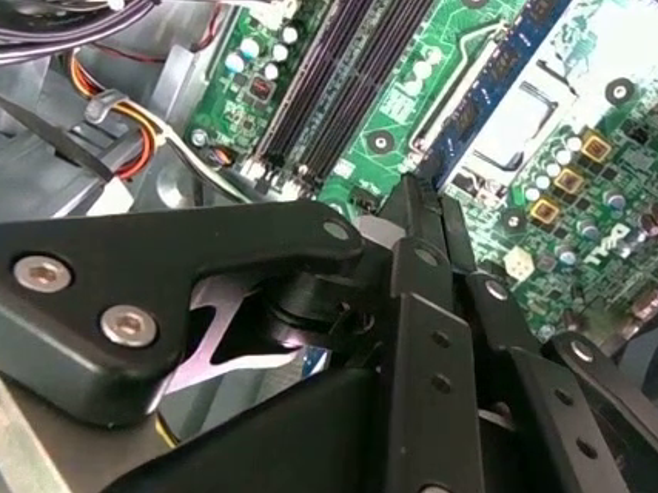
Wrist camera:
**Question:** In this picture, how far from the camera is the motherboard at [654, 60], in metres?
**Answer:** Approximately 0.246m.

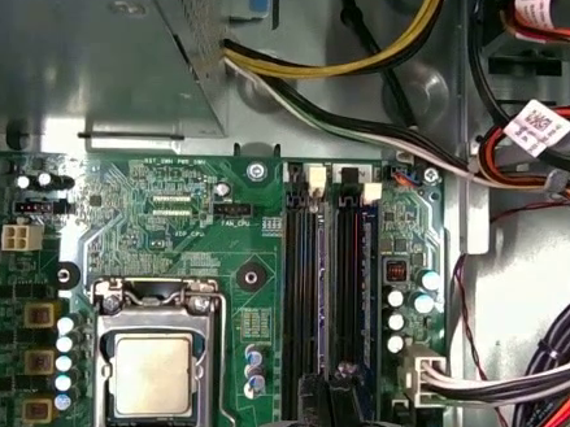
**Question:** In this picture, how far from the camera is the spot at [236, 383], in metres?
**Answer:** Approximately 0.211m.

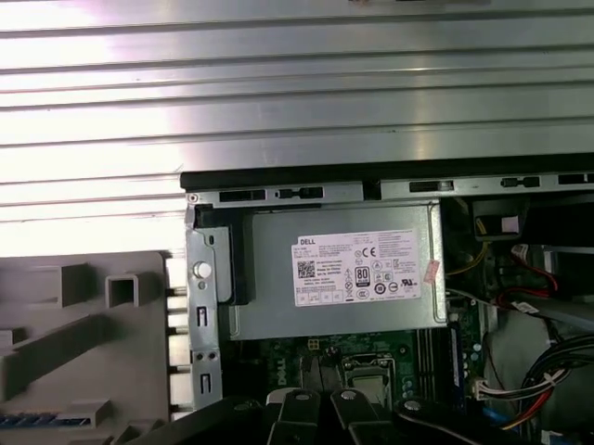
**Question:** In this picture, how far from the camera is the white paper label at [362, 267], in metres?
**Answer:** Approximately 0.225m.

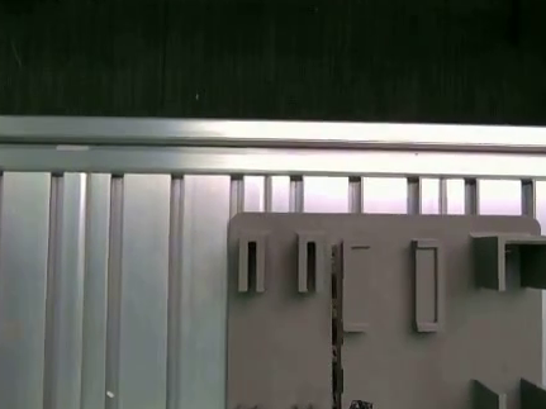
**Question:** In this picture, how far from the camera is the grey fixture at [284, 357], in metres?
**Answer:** Approximately 0.320m.

